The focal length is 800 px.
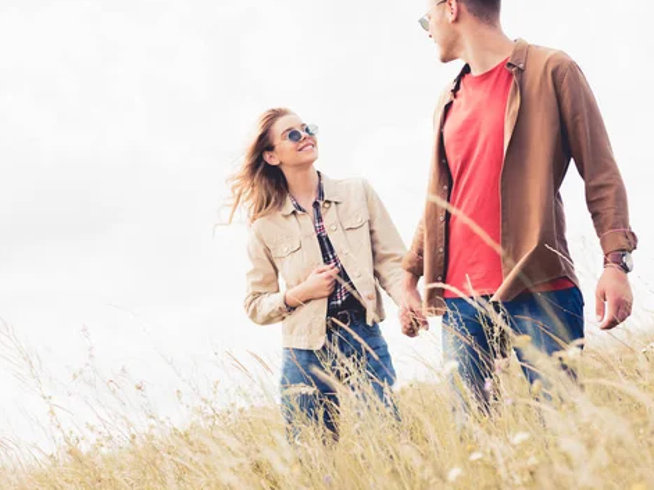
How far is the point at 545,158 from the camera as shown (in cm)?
311

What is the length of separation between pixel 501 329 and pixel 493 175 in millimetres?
617

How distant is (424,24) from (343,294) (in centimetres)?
142

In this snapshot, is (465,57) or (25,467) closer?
(465,57)

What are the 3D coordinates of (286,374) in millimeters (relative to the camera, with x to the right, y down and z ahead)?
(-217, 697, 4334)

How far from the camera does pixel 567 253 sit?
10.4 ft

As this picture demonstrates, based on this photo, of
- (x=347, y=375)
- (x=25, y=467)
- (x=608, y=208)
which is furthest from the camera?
(x=25, y=467)

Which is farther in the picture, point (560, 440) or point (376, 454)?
point (376, 454)

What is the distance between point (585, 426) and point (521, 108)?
4.10ft

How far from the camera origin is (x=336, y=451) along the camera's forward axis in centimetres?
344

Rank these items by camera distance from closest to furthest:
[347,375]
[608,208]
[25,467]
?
[608,208]
[347,375]
[25,467]

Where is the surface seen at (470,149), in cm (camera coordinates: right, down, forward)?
(59, -39, 333)

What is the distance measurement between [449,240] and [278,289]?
1.45 metres

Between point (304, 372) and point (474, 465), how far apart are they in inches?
65.7

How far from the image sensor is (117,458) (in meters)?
4.51

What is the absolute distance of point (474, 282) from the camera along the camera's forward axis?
3279 millimetres

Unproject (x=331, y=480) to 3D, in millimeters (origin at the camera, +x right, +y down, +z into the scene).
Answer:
(16, 910, 3102)

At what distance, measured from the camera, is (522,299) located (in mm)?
3155

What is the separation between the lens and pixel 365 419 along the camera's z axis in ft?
11.6

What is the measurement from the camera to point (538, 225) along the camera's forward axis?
310 cm

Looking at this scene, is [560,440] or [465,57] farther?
[465,57]

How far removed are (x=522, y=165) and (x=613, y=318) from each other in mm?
671

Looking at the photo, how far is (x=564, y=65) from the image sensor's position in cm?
315
